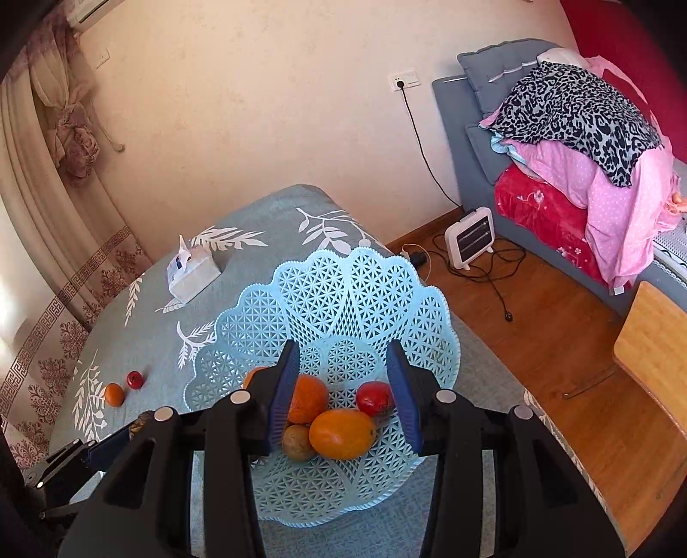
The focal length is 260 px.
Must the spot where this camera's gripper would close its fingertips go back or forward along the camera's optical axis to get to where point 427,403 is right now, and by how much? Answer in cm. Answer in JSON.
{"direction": "back", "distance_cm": 5.7}

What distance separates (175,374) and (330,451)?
257 mm

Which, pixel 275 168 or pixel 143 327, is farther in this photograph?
pixel 275 168

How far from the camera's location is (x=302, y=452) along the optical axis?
0.15 metres

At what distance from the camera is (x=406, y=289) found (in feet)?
0.62

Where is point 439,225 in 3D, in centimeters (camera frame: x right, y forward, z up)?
(60.4, 152.0, 34.2)

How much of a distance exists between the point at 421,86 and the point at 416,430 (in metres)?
1.52

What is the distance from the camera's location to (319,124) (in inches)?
41.34

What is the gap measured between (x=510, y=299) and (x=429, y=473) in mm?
1113

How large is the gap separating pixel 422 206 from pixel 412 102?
0.60 m

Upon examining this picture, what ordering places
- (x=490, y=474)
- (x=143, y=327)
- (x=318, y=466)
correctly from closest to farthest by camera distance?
(x=490, y=474) → (x=318, y=466) → (x=143, y=327)

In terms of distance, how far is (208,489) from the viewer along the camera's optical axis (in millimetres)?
40

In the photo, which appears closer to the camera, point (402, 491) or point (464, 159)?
point (402, 491)

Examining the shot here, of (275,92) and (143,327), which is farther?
(275,92)

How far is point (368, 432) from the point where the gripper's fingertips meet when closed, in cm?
5.6

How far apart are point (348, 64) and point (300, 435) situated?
1357 mm

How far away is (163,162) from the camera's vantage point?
0.90m

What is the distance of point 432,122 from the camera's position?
3.887 feet

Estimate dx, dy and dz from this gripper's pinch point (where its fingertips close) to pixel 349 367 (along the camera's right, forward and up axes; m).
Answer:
(0.006, 0.076, -0.033)

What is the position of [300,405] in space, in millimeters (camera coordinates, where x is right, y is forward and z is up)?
(-27, 164, -84)

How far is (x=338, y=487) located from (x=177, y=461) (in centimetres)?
11.0

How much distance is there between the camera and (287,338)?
247 millimetres

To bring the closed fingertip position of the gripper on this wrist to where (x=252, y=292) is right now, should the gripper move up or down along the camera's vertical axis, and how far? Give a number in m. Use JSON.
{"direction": "up", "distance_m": 0.026}

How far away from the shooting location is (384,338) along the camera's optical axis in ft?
0.68

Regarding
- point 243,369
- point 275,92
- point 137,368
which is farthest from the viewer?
point 275,92

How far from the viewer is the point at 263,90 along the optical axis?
893mm

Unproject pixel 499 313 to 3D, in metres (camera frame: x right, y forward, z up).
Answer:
(0.672, 0.968, -0.135)
